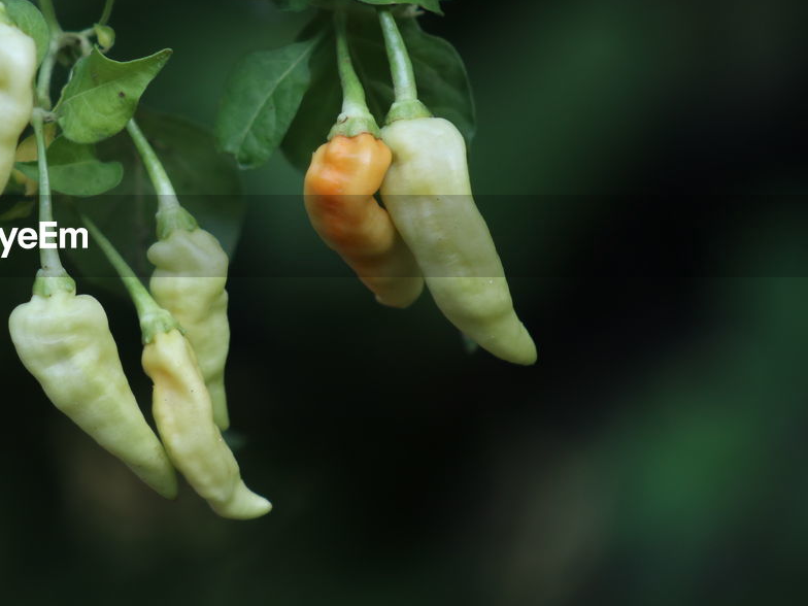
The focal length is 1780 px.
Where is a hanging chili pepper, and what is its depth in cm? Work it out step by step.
Pixel: (81, 359)
Edge pixels: (34, 113), (163, 496)
Size in the image = √((163 − 34)² + (496 − 113)²) = 404 px
Physical size ≈ 6.3 cm
Depth = focal length × physical size ÷ size in the image = 1780 × 6.3 ÷ 404 = 27.8 cm
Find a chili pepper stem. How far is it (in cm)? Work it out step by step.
Pixel: (47, 256)
Edge pixels: (36, 108), (53, 294)
Size in the image = √((53 − 36)² + (294 − 108)²) = 187 px
Physical size ≈ 2.9 cm
Depth = focal length × physical size ÷ size in the image = 1780 × 2.9 ÷ 187 = 27.6 cm
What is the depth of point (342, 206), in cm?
27.5
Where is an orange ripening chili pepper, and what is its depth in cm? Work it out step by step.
Pixel: (360, 215)
Edge pixels: (328, 141), (399, 307)
Size in the image = √((399 − 328)² + (307 − 141)²) = 181 px
Physical size ≈ 2.8 cm
Depth = focal length × physical size ÷ size in the image = 1780 × 2.8 ÷ 181 = 27.5 cm
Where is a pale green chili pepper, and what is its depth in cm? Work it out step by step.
Pixel: (446, 217)
Edge pixels: (378, 11), (500, 357)
Size in the image = √((500 − 378)² + (357 − 11)²) = 367 px
Physical size ≈ 5.7 cm
Depth = focal length × physical size ÷ size in the image = 1780 × 5.7 ÷ 367 = 27.6 cm
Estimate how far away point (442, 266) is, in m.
0.28
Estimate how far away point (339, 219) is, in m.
0.28
